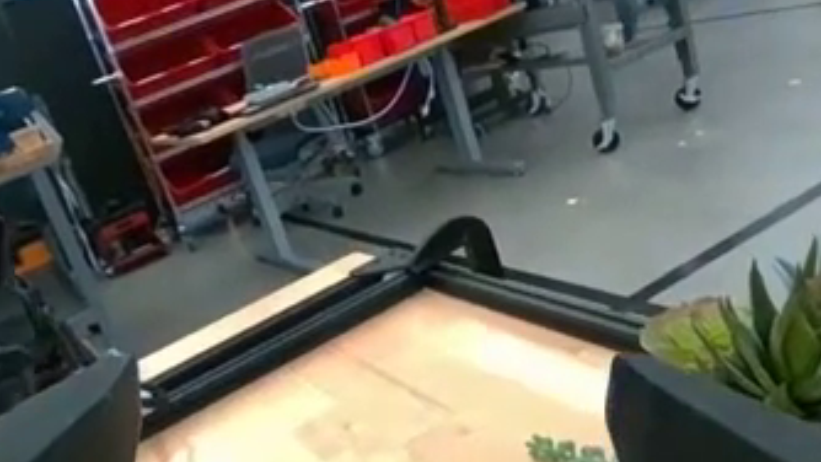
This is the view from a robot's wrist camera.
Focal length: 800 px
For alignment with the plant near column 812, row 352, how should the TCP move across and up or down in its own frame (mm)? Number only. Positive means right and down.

201, 97

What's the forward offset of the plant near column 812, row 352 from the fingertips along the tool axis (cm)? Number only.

19.1

